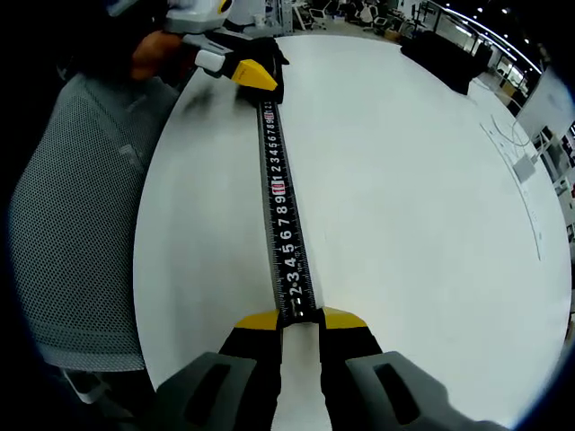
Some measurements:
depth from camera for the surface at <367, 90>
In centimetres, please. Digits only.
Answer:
22.1
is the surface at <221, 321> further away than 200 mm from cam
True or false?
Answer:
False
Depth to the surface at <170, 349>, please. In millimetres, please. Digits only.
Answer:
111
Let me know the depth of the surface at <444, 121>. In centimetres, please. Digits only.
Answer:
20.0
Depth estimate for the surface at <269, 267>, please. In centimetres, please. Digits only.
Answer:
13.8
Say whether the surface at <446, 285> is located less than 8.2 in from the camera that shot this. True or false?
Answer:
True
